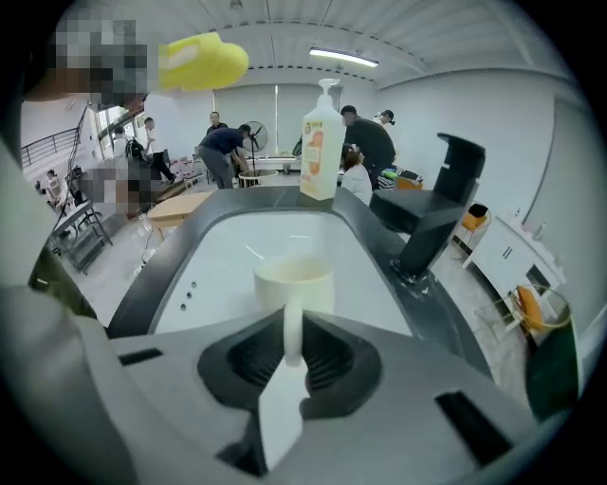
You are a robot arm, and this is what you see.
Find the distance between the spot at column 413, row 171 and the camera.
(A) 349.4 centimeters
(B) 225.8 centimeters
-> (B) 225.8 centimeters
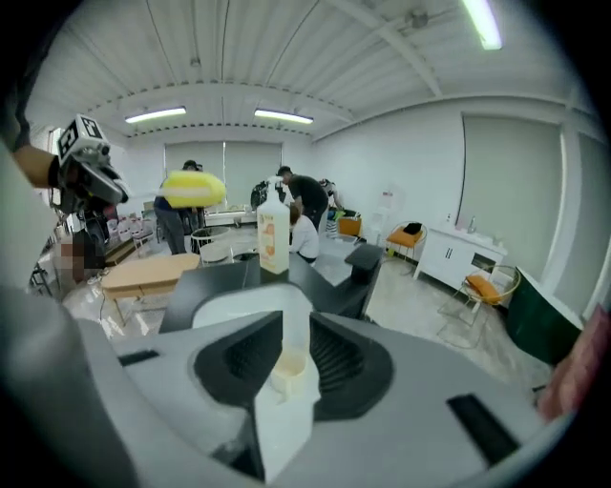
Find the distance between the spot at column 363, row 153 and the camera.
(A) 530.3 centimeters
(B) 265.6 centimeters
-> (B) 265.6 centimeters
